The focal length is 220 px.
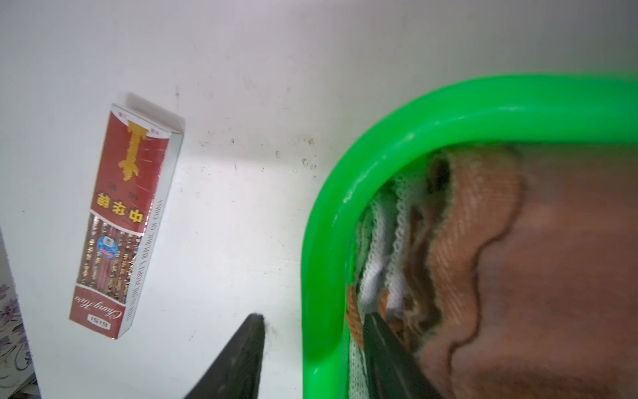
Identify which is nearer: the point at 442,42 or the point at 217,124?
the point at 442,42

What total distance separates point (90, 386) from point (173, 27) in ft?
1.140

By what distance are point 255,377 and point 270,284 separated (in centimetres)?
11.1

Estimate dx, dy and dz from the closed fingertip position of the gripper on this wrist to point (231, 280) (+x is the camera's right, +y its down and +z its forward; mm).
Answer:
(-75, 19, 102)

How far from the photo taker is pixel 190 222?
0.189m

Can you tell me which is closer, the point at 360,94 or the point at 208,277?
the point at 360,94

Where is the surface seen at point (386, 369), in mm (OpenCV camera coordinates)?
(23, 53, 72)

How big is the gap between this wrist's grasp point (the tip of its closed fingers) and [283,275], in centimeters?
10.1

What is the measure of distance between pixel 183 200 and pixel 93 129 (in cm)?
8.9

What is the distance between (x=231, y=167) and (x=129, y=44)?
11.0 cm

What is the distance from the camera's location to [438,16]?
143 mm

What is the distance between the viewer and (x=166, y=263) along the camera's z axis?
200 mm

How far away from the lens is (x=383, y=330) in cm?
8.2

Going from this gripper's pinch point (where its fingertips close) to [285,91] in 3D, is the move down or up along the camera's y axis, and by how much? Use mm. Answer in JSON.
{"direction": "up", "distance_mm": 121}

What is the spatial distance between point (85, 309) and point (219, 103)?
210mm

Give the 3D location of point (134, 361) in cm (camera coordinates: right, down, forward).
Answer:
(-18.5, 15.8, 22.8)

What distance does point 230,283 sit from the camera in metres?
0.198

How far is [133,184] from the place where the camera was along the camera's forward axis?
17.1 centimetres

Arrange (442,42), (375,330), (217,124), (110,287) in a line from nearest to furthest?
(375,330)
(442,42)
(217,124)
(110,287)

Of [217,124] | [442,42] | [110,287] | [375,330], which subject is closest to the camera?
[375,330]

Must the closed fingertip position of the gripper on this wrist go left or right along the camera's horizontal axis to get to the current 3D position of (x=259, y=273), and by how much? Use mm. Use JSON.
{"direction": "left", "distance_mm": 49}

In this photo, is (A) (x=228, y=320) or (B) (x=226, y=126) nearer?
(B) (x=226, y=126)

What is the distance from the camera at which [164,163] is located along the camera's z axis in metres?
0.169

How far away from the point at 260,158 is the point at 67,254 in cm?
21.1

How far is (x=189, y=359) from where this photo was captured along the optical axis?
220 mm

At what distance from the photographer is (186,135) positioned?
174 millimetres

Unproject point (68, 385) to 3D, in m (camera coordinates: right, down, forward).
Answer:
(-0.270, 0.193, 0.243)
